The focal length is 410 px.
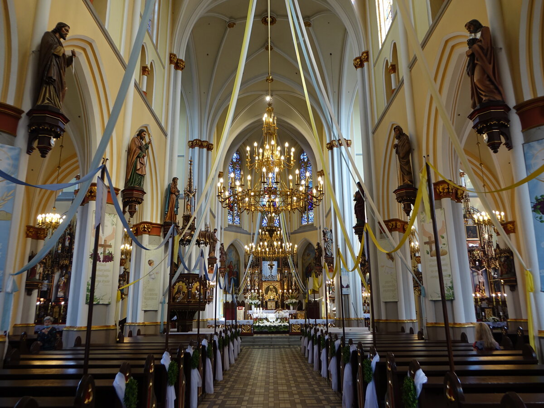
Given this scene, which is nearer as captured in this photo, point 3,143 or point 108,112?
point 3,143

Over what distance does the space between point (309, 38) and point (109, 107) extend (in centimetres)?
1185

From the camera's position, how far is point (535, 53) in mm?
5363

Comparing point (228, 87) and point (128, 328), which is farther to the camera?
point (228, 87)

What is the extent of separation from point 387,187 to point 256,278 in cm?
1532

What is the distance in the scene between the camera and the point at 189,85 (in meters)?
19.0

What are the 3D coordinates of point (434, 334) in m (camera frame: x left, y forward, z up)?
(-3.15, 7.97, -2.53)

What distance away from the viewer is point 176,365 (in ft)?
15.8

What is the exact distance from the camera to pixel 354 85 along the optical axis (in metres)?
18.5

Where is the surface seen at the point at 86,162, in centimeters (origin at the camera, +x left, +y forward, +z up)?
(378, 839, 84)

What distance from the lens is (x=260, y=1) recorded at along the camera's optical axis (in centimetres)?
1727

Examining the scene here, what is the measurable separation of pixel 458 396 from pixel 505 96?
4.17m

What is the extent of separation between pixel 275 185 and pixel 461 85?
563 centimetres

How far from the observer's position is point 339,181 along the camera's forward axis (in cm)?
1956

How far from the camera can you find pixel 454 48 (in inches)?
300

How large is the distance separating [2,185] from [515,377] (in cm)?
597

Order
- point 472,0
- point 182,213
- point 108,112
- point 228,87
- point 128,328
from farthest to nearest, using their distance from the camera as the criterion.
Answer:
1. point 228,87
2. point 182,213
3. point 128,328
4. point 108,112
5. point 472,0

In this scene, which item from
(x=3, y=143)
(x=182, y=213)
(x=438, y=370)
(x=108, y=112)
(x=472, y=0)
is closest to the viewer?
(x=438, y=370)

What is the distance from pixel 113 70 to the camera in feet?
28.6

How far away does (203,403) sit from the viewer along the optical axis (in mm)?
6223

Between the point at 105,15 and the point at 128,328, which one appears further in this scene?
the point at 128,328

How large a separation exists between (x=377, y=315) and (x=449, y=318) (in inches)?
175

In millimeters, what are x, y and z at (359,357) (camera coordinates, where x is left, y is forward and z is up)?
(-1100, 5184, -1940)
